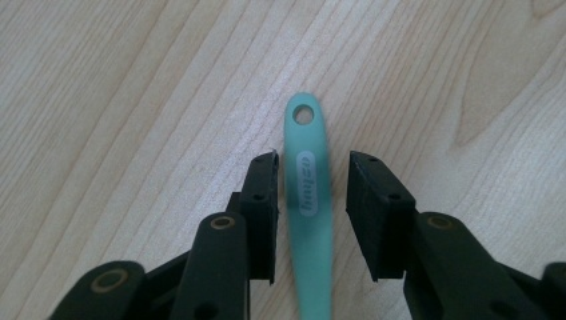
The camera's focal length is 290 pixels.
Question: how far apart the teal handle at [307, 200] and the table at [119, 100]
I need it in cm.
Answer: About 8.9 cm.

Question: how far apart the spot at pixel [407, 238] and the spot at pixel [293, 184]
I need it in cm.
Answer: About 4.9 cm.

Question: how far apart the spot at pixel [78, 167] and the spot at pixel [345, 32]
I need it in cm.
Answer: About 12.6 cm.

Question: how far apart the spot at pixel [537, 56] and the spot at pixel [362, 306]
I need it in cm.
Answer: About 11.9 cm.

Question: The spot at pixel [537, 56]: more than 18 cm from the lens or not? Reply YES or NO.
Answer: NO.

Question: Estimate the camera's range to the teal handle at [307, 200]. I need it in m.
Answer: About 0.110 m.

